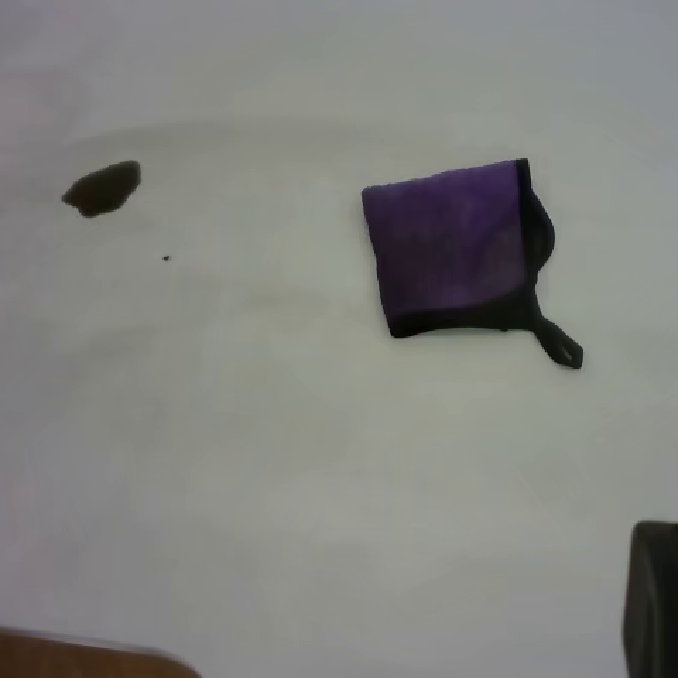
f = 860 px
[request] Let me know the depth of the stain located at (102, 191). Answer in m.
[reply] 0.597 m.
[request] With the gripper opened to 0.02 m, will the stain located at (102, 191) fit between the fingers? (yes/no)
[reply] No.
